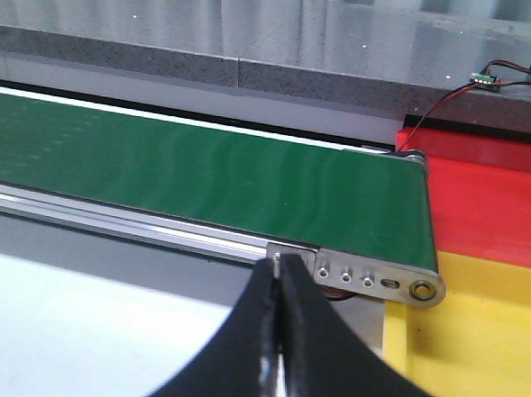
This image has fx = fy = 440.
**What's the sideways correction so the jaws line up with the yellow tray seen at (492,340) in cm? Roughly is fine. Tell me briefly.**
About 15cm to the right, I think.

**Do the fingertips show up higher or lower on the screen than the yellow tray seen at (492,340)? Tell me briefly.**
The fingertips are higher in the picture.

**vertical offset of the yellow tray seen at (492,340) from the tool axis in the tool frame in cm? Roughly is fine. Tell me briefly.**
Target offset 16cm down.

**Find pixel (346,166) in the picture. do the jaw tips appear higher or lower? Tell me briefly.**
In the picture, the jaw tips appear lower than pixel (346,166).

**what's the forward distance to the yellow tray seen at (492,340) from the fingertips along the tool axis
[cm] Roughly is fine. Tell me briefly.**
About 16cm along the axis.

